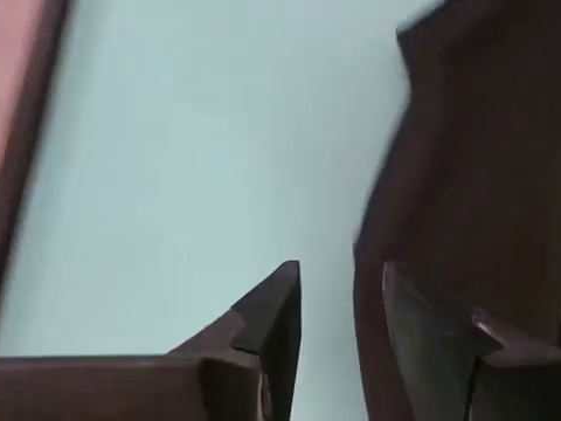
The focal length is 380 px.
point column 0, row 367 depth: 1.4 in
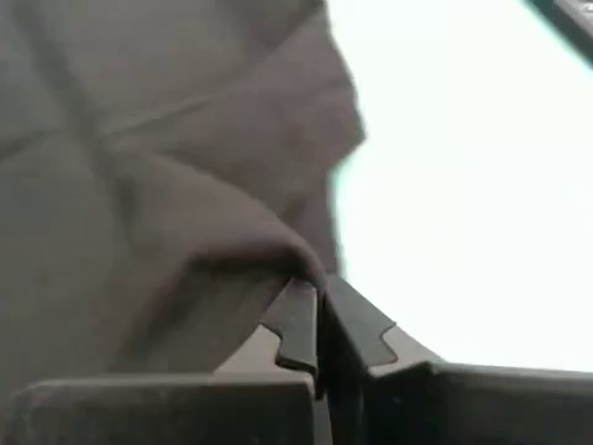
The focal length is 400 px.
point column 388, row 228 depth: 7.7 in
